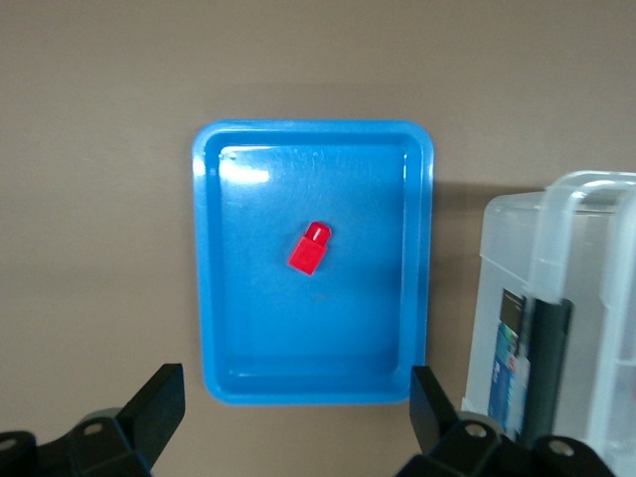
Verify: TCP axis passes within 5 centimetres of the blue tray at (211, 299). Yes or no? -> no
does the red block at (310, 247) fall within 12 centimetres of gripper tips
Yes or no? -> no
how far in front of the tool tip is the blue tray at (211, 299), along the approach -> approx. 28.4 centimetres
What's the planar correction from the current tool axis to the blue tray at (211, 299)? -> 11.9 centimetres to the left / 2.9 centimetres down
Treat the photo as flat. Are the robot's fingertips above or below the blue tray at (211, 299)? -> below
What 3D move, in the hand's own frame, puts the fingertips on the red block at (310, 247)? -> 0.2 centimetres to the left / 3.3 centimetres up / 27.4 centimetres forward
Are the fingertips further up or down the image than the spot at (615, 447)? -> up
